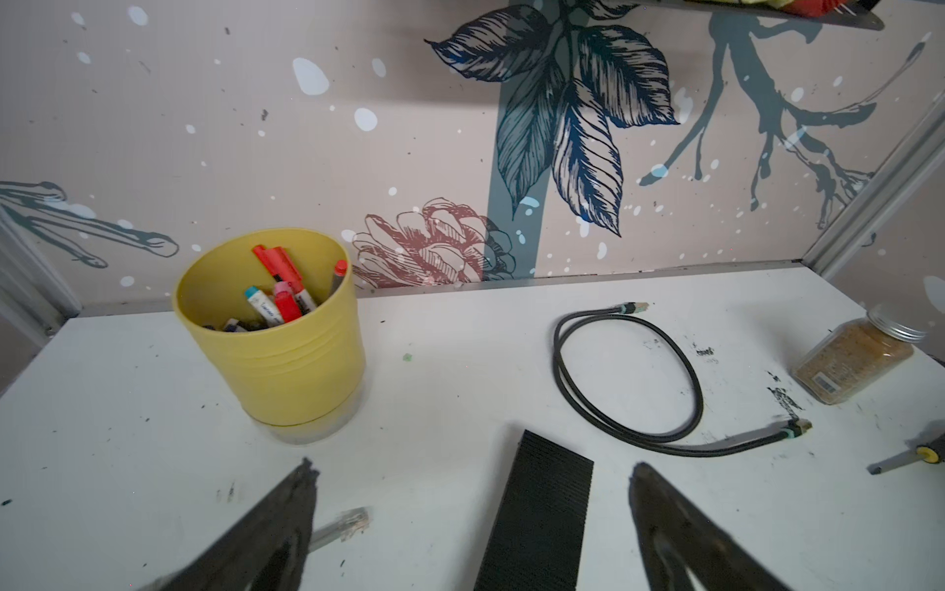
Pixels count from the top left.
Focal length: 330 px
Could the gripper sweep through the whole left half of the photo and hit the yellow cup? Answer: Yes
The yellow cup sits toward which compass direction, east or west, if this photo was taken with the camera level and looking north? Answer: West
